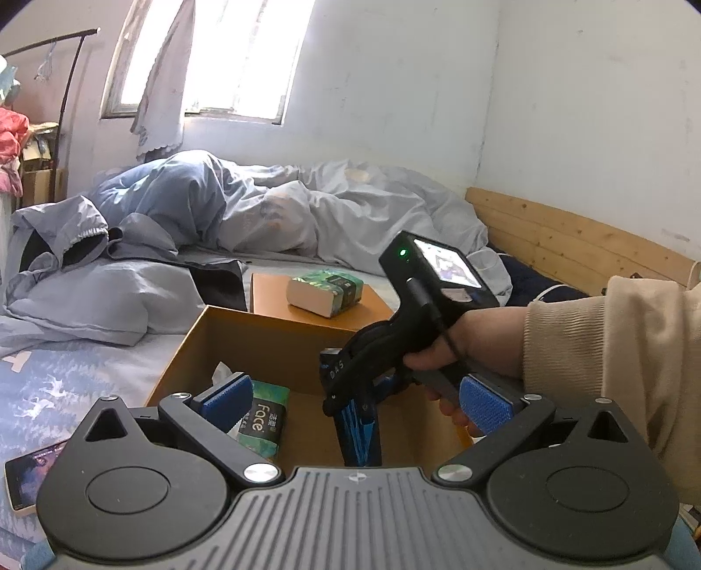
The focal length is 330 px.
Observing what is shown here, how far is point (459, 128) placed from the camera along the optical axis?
156.7 cm

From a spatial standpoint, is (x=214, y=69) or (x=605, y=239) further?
(x=214, y=69)

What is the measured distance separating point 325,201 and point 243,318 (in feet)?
2.667

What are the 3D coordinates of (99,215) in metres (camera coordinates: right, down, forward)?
(-0.510, -0.167, 0.471)

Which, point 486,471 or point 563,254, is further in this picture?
point 563,254

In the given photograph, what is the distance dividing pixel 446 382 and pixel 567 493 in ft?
0.619

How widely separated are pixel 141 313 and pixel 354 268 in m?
0.707

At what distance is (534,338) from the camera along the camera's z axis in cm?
17.5

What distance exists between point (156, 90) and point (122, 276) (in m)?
1.059

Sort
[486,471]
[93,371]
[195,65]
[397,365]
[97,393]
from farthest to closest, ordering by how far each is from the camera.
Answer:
[195,65] > [93,371] > [97,393] > [397,365] > [486,471]

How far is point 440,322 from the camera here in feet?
0.668

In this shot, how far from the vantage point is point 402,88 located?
1394 mm

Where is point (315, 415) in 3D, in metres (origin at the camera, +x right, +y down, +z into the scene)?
(-0.059, 0.148, 0.408)

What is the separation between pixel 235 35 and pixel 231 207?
39.90 inches

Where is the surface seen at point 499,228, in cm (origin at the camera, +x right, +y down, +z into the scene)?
(67.8, -35.6, 148.3)

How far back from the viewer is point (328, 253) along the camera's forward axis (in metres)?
1.071

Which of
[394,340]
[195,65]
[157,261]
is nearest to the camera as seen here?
[394,340]

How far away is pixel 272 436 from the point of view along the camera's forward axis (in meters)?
0.297

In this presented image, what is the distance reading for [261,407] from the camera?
1.074 feet

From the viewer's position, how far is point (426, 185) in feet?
4.495

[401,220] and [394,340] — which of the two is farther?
[401,220]

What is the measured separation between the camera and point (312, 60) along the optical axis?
4.001 feet

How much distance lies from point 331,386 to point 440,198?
126.6 cm
